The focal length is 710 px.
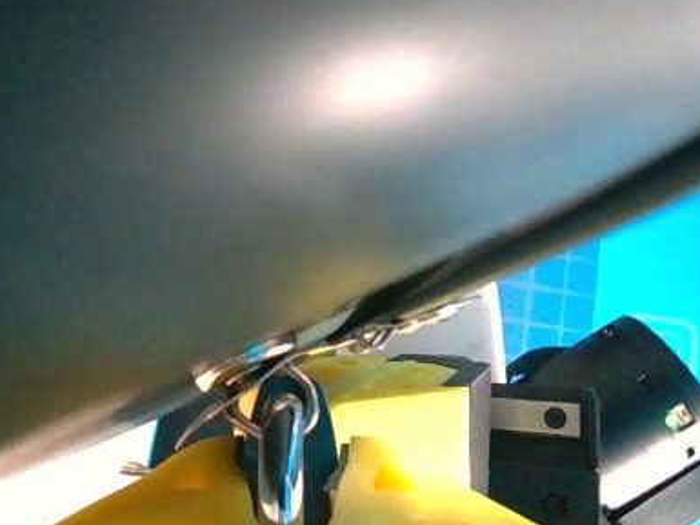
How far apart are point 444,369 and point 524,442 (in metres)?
0.053

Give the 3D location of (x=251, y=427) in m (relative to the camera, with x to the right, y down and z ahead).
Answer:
(-0.012, 0.020, 0.085)

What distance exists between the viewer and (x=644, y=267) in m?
0.761

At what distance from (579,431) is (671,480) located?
0.272ft

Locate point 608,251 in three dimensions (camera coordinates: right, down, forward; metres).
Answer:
(0.267, -0.012, 0.762)

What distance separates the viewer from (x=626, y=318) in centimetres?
27.7

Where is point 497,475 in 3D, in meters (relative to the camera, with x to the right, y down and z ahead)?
(0.037, 0.054, 0.188)

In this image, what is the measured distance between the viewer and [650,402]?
252 mm

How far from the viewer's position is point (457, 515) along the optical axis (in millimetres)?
72

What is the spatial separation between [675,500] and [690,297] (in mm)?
554

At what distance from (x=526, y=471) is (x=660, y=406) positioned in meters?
0.086

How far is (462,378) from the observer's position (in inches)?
5.82

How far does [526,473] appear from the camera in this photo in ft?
0.620

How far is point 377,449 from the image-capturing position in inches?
3.37

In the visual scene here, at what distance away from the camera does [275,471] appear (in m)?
0.078

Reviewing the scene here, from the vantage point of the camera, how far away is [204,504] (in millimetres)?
73
